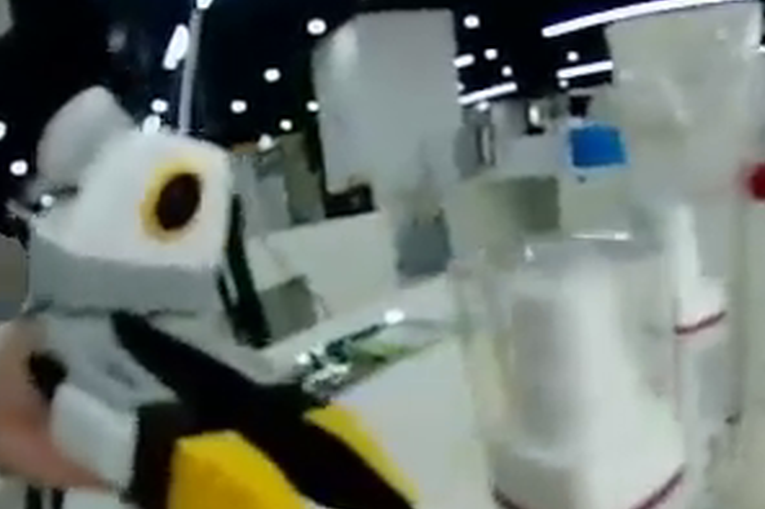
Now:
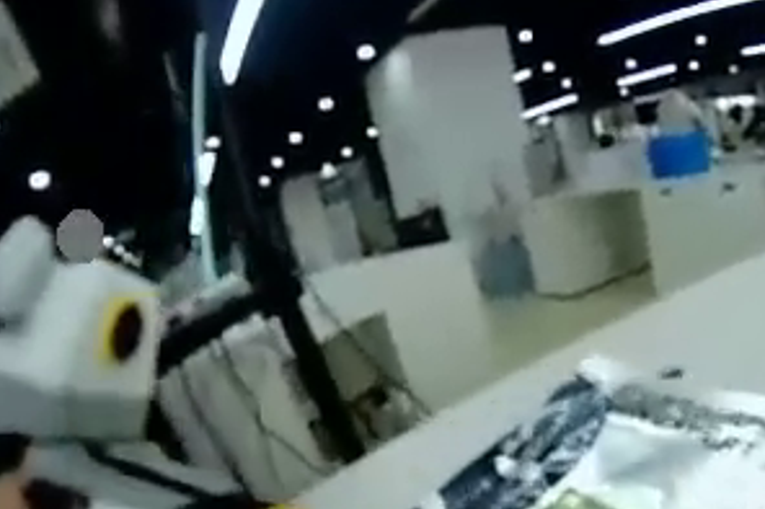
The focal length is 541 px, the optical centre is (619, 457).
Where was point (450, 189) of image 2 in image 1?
[381, 167]
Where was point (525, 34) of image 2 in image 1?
[472, 20]
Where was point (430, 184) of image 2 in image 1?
[362, 161]
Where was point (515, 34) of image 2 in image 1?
[461, 20]
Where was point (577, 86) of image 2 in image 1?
[517, 75]
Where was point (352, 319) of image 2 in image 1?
[277, 279]
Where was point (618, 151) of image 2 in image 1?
[545, 139]
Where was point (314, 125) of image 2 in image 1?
[258, 95]
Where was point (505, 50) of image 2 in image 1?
[449, 34]
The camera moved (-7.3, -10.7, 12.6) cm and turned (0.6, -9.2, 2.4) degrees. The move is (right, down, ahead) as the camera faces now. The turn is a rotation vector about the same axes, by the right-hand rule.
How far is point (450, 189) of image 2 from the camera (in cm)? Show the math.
Match in image 1: (381, 167)
Lens distortion: too large to triangulate
Depth ≈ 393.7 cm
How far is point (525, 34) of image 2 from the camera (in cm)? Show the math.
Match in image 1: (472, 20)
Lens distortion: too large to triangulate
Depth ≈ 401.7 cm
